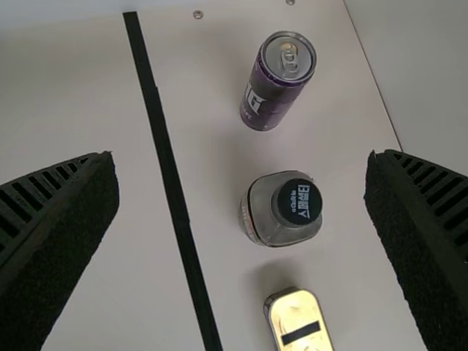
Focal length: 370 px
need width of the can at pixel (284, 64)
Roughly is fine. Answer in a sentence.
The span of the can at pixel (284, 64) from edge to edge is 5cm.

